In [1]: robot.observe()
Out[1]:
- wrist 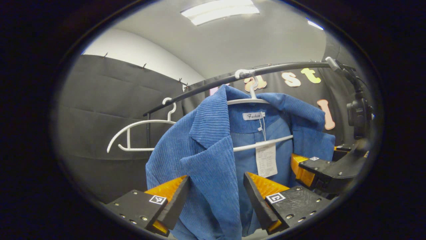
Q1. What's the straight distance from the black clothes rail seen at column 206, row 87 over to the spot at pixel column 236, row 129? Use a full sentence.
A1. Taking depth into account, the black clothes rail seen at column 206, row 87 and the spot at pixel column 236, row 129 are 6.3 inches apart.

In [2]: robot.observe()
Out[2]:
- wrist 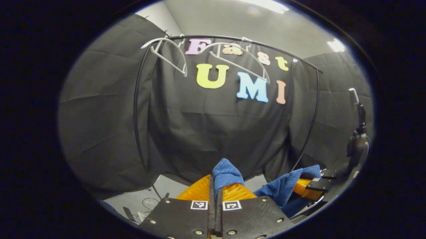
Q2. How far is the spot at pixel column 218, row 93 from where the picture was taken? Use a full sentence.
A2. The camera is separated from the spot at pixel column 218, row 93 by 35.2 inches.

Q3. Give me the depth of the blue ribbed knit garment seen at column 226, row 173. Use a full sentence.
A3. The camera's distance to the blue ribbed knit garment seen at column 226, row 173 comes out to 4.9 inches.

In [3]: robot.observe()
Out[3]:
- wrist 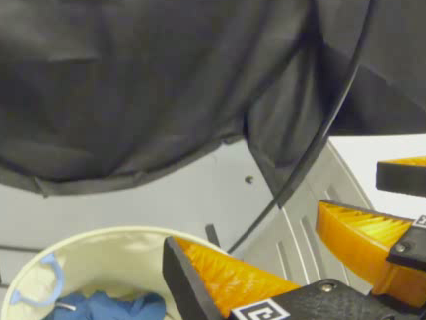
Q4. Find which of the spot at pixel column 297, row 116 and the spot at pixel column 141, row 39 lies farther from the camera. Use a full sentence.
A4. Ranking the spot at pixel column 297, row 116 and the spot at pixel column 141, row 39 by depth, the farther comes out as the spot at pixel column 297, row 116.

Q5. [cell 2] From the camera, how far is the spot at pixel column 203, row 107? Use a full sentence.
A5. The spot at pixel column 203, row 107 sits 34.9 inches from the camera.

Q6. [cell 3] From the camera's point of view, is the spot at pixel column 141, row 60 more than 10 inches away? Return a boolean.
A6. True

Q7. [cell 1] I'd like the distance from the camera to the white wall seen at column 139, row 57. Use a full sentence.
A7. The depth of the white wall seen at column 139, row 57 is 44.4 inches.

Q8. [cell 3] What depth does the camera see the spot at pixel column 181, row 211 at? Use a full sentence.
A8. The spot at pixel column 181, row 211 appears at a camera distance of 45.6 inches.

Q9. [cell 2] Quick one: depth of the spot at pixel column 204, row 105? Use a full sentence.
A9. From the lens, the spot at pixel column 204, row 105 is about 35.0 inches away.

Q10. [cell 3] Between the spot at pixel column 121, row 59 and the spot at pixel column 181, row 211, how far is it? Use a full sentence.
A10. The straight-line distance between the spot at pixel column 181, row 211 and the spot at pixel column 121, row 59 is 25.6 inches.

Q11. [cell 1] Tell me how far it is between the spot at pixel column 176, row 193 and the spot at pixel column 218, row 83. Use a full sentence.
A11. The actual distance between the spot at pixel column 176, row 193 and the spot at pixel column 218, row 83 is close to 10.8 inches.

